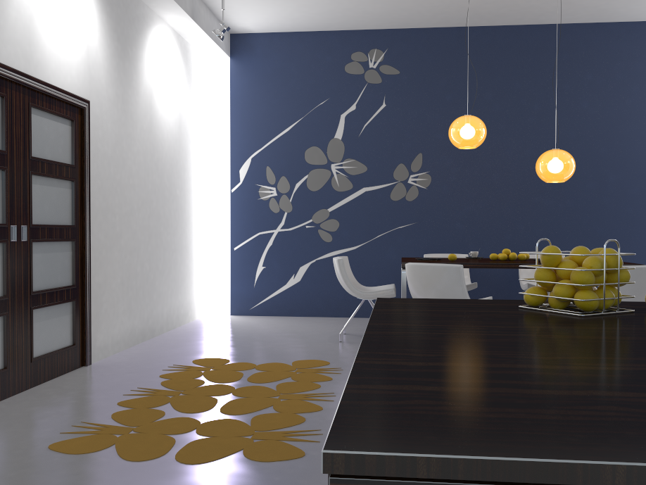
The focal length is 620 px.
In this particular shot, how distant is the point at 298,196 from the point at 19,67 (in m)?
4.07

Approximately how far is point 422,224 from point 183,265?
9.35 feet

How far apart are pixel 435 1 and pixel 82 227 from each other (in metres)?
4.29

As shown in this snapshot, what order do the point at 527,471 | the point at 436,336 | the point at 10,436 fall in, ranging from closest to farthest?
1. the point at 527,471
2. the point at 436,336
3. the point at 10,436

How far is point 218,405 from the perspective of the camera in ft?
12.4

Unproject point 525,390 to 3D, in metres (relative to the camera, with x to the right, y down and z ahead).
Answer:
(0.24, 0.18, 0.74)

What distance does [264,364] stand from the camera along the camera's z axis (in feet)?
16.1

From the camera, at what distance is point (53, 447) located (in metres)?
3.02

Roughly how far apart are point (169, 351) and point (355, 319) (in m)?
2.64

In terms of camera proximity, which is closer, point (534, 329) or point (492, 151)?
point (534, 329)

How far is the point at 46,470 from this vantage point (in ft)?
8.97

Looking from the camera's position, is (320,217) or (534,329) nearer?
(534,329)

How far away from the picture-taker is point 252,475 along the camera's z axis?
2.67 m

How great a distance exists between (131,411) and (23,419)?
57 centimetres

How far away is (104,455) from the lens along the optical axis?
2922 mm

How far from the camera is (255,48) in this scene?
7.74m

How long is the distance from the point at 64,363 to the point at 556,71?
6.10m

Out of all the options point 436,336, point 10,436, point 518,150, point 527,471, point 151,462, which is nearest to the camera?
point 527,471

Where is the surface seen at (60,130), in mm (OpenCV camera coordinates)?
(-1899, -808, 4554)

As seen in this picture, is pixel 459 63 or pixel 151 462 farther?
pixel 459 63

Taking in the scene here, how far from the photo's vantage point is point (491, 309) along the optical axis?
153cm

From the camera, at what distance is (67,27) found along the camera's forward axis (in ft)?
15.0

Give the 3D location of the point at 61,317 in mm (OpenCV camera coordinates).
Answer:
(-1903, 543, 4574)
